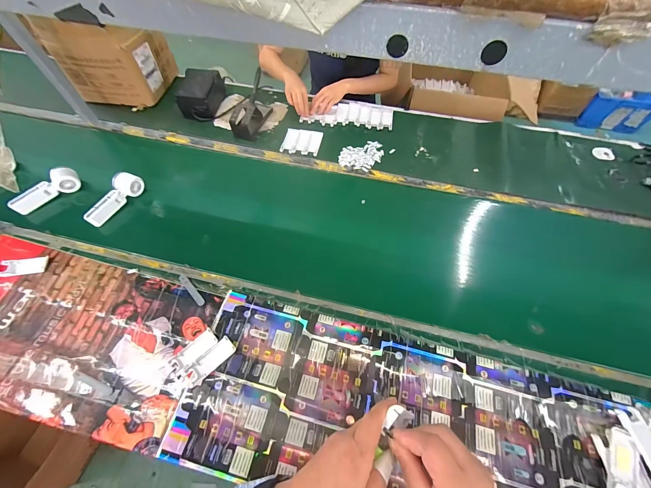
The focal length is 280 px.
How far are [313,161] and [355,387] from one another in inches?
24.78

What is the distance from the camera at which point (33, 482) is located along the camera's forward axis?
2.847 feet

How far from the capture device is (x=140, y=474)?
1050 mm

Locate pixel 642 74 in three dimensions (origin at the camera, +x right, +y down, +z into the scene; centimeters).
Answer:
(18.5, -9.9, 16.5)

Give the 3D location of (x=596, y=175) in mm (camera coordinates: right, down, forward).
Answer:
(784, -198, 821)

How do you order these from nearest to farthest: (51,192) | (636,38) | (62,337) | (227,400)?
(636,38) < (227,400) < (62,337) < (51,192)

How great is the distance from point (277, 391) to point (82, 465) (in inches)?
41.62

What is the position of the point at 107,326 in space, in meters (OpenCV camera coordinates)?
(-0.477, 0.179, 0.619)

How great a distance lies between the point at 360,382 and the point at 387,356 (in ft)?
0.25

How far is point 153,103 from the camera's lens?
1010 millimetres

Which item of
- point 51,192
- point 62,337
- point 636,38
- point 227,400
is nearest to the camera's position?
point 636,38

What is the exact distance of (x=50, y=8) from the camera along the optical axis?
0.22m

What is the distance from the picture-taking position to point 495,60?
176mm

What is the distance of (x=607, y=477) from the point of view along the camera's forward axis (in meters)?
0.48

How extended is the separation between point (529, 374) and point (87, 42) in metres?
1.42

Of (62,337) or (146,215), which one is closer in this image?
(62,337)

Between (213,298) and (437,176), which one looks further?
(437,176)

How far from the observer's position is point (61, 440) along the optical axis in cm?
91.2

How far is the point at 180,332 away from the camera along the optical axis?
0.61 metres

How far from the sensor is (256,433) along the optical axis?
0.52 metres

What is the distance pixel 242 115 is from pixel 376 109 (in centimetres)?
45.3

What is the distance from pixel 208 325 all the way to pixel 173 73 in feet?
3.21

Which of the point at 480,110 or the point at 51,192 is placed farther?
the point at 480,110
